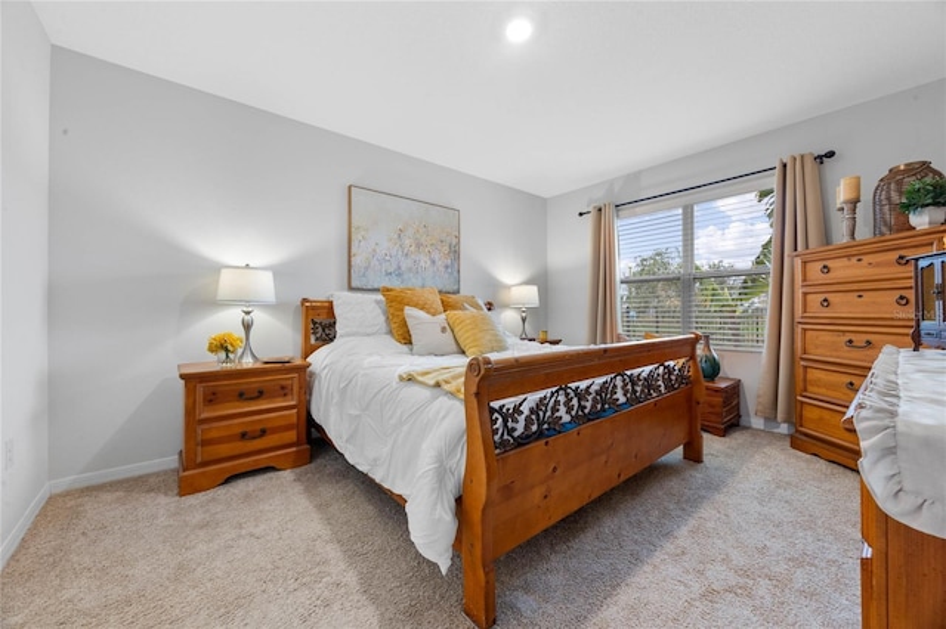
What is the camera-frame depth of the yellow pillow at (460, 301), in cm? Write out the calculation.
Edges: (441, 304), (482, 303)
Physical size parallel to the image plane ≈ 34.4 cm
Apparent size = √((482 - 441)² + (304 - 303)²) = 41 px
Focal length ≈ 380 px
Distance = focal length × physical size / apparent size = 380 × 34.4 / 41 = 318.8 cm
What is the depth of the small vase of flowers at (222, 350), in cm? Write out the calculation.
Edges: (206, 346), (242, 346)
Physical size parallel to the image plane ≈ 21.8 cm
Apparent size = 242 - 206 = 36 px
Distance = focal length × physical size / apparent size = 380 × 21.8 / 36 = 230.1 cm
